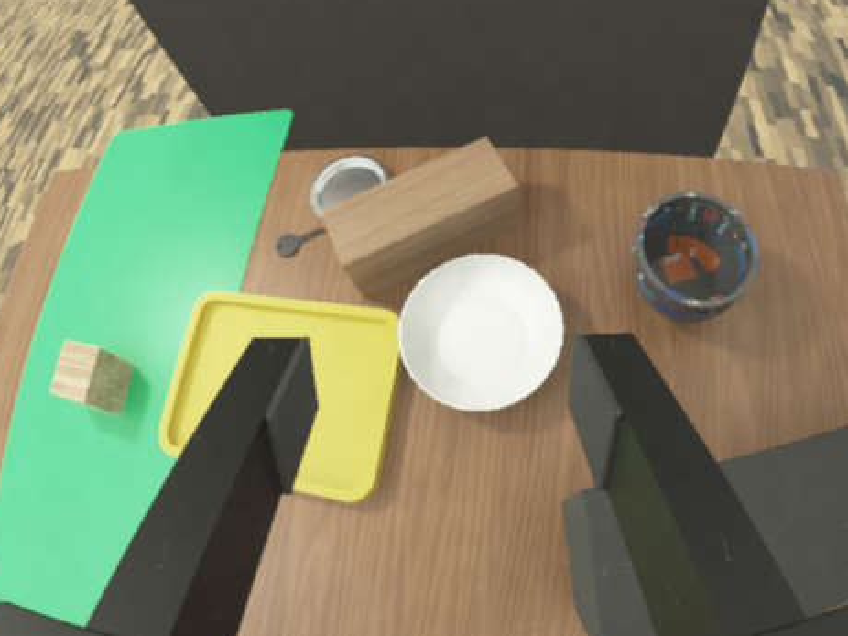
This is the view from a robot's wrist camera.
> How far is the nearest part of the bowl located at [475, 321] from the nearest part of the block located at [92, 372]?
235mm
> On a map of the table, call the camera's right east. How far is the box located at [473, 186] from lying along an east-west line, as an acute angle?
23 degrees
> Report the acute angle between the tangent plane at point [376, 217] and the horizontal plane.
0 degrees
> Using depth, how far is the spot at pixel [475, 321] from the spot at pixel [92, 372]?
291mm
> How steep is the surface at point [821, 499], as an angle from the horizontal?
0 degrees
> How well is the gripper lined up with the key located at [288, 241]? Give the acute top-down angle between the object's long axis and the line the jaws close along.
28 degrees
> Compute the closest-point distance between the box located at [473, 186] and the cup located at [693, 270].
81mm
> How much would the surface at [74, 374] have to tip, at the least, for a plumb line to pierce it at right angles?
0 degrees
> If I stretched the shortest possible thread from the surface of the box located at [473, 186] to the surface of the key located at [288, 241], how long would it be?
24mm
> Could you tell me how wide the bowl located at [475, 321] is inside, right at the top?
102mm
